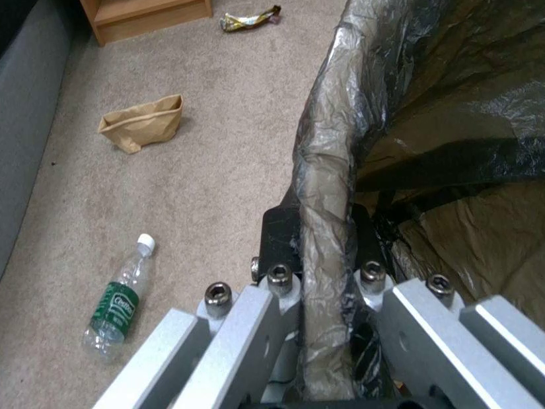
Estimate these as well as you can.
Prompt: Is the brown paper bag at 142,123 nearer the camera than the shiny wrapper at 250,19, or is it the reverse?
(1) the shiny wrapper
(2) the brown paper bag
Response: 2

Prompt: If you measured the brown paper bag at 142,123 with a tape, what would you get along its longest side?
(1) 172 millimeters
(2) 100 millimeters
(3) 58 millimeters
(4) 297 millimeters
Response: 1

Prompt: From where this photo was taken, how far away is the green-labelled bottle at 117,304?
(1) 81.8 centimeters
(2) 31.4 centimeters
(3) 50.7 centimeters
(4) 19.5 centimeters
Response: 3

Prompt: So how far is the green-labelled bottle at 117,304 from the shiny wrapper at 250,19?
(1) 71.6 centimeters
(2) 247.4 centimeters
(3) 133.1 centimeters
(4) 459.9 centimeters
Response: 1

